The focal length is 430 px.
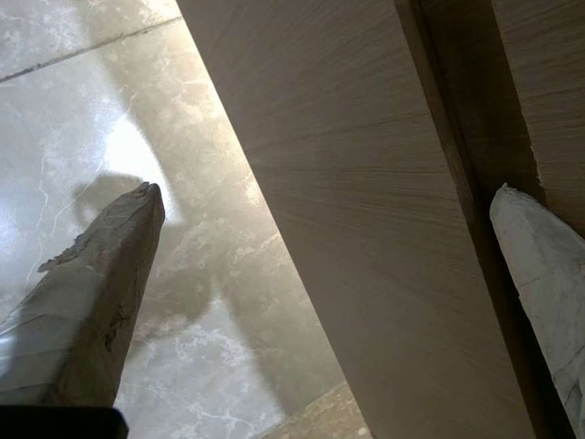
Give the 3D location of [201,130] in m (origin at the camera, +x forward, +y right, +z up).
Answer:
(0.584, -0.122, 0.118)

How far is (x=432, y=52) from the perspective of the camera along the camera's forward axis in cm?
13.2

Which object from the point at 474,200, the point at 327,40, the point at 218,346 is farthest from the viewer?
the point at 218,346

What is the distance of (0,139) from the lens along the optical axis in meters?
0.507

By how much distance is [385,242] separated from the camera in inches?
7.81

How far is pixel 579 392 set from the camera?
78 millimetres

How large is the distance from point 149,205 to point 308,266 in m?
0.242

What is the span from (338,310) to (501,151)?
0.214 metres

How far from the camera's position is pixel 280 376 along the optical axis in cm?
65.4

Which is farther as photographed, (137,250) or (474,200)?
(474,200)

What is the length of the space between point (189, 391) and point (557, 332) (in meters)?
0.602

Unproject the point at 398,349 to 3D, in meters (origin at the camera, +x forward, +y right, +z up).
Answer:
(0.245, 0.061, -0.074)

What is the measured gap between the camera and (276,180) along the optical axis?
321 millimetres

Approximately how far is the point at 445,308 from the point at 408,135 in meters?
0.074

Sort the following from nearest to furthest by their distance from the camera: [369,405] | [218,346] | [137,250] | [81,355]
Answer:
[81,355]
[137,250]
[369,405]
[218,346]

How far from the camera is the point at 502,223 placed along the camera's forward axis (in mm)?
114

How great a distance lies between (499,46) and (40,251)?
0.562m

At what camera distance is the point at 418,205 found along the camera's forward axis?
16.1 cm

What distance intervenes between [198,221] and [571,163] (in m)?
0.528

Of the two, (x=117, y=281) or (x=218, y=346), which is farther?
(x=218, y=346)

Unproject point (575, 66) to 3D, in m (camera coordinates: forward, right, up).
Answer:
(0.092, 0.061, 0.033)

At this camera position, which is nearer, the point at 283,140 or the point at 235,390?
the point at 283,140

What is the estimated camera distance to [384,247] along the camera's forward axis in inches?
7.95
